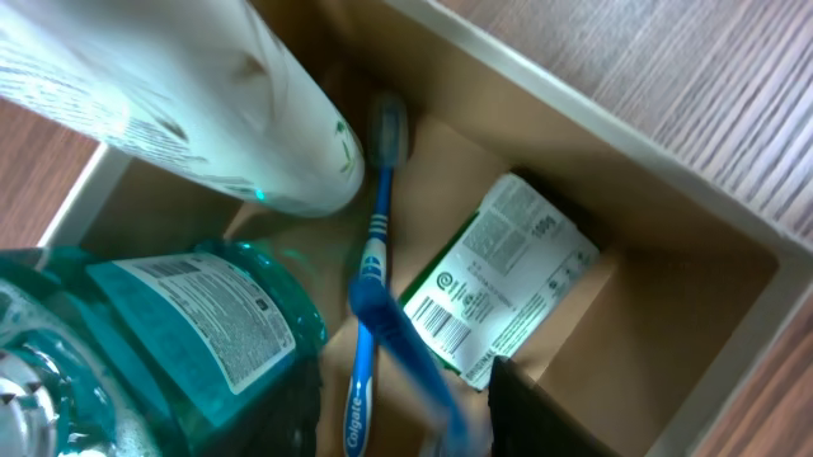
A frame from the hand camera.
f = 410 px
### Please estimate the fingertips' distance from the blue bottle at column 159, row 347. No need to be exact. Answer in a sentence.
The blue bottle at column 159, row 347 sits 68 millimeters from the gripper's fingertips.

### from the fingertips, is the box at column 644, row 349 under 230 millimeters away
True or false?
True

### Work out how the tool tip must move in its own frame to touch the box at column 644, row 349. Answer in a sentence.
The fingertips will meet the box at column 644, row 349 after a gripper-frame move of 88 millimeters right, 34 millimeters down and 46 millimeters forward.

